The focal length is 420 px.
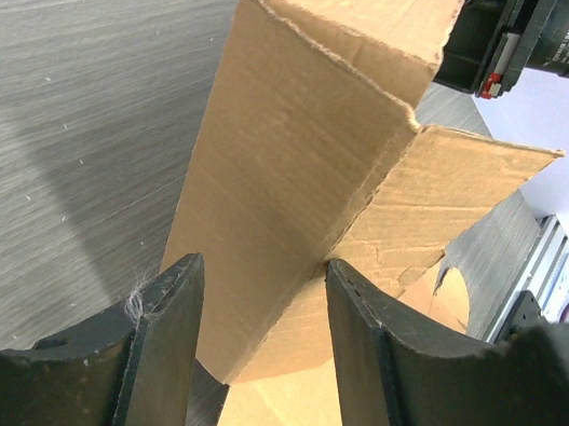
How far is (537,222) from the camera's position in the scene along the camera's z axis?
2.430 ft

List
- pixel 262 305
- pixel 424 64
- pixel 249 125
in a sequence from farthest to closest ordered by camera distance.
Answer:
pixel 262 305
pixel 249 125
pixel 424 64

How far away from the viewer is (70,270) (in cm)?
26.6

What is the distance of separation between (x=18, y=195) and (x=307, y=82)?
0.730 feet

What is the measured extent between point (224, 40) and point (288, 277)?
30.6 centimetres

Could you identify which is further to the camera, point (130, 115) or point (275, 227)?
point (130, 115)

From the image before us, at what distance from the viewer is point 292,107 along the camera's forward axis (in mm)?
129

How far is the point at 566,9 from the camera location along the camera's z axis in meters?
0.287

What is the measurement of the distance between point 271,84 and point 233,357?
13.6 cm

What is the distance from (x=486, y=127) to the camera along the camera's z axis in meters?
0.683

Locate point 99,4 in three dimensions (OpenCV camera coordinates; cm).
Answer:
(-14.7, -16.6, 32.7)

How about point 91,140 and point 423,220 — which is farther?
point 91,140

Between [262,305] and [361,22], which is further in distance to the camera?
[262,305]

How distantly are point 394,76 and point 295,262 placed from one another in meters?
0.073

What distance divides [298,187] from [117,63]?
25.3 centimetres

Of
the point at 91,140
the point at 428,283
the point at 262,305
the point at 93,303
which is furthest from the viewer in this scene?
the point at 428,283

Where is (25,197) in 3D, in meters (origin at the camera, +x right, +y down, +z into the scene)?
(-0.165, -0.010, 0.260)

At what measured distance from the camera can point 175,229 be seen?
0.196m

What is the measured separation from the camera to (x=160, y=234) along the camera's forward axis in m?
0.309

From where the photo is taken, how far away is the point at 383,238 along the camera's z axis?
0.160 metres

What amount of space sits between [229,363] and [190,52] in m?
0.275

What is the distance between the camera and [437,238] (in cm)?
18.9

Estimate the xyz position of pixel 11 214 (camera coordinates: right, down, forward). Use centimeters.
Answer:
(-16.9, 0.1, 25.3)
